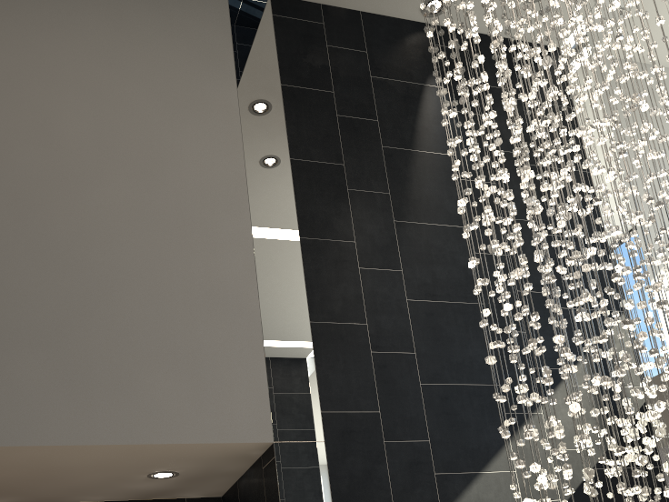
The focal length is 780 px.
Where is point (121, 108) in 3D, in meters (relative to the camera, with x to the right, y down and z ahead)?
(-1.26, -0.81, 4.90)

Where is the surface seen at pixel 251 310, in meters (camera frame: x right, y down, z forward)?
(-0.48, 0.34, 4.52)

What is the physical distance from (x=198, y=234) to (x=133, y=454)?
4.41 feet

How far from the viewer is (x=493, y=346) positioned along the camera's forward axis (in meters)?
4.23

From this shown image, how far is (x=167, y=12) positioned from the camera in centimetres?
540

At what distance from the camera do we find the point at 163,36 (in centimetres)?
529

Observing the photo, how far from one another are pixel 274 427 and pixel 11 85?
8.02 feet

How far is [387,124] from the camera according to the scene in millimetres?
5610

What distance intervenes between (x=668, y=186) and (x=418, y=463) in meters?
2.04

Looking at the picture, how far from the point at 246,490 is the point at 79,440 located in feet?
3.97

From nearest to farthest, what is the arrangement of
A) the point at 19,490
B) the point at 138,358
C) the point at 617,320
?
the point at 617,320 < the point at 138,358 < the point at 19,490

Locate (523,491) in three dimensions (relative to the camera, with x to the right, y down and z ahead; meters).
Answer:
(1.14, 1.42, 4.56)

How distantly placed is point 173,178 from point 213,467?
171 cm

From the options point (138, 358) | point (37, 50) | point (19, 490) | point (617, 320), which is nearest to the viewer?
point (617, 320)

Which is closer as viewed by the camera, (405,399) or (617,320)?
(617,320)

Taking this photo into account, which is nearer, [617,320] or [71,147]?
[617,320]

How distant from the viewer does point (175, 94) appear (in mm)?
5100

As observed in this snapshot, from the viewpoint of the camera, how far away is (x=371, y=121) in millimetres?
5571

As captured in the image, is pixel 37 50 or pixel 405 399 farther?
pixel 37 50

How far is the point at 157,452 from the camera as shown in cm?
406

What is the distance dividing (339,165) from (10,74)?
2.00 m

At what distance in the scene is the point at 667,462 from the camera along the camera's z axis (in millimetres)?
3701

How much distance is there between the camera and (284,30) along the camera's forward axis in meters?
5.68
